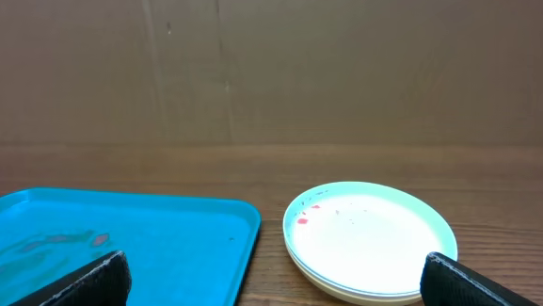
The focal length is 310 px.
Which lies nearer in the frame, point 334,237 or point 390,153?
point 334,237

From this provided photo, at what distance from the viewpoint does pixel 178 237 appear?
1.267 feet

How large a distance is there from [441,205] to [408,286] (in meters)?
0.171

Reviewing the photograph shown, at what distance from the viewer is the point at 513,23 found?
1.651 ft

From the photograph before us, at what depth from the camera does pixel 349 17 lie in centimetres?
52.8

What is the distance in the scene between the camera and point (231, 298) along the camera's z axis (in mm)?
289

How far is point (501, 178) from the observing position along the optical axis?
476mm

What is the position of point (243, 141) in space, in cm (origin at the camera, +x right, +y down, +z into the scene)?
(-5.9, -2.4, 64.7)

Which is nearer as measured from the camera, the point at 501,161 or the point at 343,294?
the point at 343,294

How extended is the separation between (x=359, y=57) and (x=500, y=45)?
237mm

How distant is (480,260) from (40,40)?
2.695ft

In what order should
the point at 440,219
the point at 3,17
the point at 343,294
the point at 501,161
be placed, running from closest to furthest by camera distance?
the point at 343,294
the point at 440,219
the point at 501,161
the point at 3,17

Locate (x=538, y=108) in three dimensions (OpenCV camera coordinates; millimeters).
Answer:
(490, -81, 551)

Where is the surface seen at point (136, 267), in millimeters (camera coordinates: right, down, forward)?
(-152, 130, 343)

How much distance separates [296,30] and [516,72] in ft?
1.296

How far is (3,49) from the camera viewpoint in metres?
0.629

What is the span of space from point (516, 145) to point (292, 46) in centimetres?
46.9

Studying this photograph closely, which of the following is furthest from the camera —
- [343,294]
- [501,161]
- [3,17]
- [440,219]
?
[3,17]

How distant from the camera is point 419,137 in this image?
60.0 cm

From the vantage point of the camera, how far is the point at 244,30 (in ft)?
1.829

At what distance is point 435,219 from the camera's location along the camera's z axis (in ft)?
1.164

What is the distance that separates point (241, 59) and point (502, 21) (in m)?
0.451
